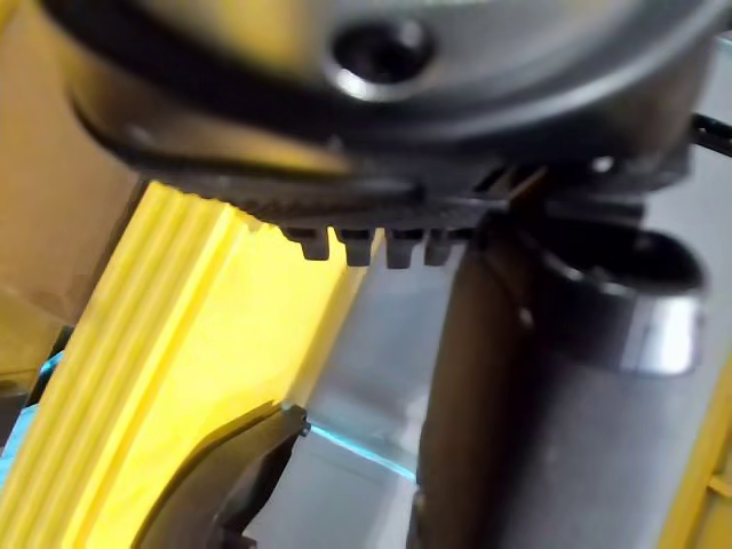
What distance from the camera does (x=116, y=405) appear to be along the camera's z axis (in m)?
0.172

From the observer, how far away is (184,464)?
0.251 meters

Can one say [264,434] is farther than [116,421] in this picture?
Yes

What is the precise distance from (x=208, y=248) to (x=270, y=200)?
130 millimetres

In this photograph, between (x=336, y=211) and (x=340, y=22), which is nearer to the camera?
(x=340, y=22)

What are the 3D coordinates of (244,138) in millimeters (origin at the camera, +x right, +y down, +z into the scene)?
(-19, -21, 47)

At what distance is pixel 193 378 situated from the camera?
8.31 inches

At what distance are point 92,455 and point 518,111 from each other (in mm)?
237

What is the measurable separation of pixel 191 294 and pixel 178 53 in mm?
157

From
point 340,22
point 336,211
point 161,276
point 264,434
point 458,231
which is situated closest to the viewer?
point 340,22

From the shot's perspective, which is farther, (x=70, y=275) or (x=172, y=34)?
(x=70, y=275)

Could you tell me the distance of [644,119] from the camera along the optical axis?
0.045 m

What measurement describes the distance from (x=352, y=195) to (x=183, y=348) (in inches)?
6.73

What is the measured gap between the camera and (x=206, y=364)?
21.9cm

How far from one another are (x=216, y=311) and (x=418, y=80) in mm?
193

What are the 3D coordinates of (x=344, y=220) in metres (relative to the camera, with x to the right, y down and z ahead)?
(-0.008, -0.016, 0.075)

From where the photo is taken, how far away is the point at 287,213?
0.070 metres

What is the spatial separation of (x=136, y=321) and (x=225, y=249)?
0.056m

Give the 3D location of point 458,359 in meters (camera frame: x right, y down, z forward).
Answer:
(0.015, 0.013, 0.065)

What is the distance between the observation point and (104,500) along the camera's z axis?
0.178 metres

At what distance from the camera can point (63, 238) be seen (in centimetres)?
39.7

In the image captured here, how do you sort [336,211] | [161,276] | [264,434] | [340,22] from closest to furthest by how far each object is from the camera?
[340,22], [336,211], [161,276], [264,434]

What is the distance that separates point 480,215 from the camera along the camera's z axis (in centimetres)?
6.2
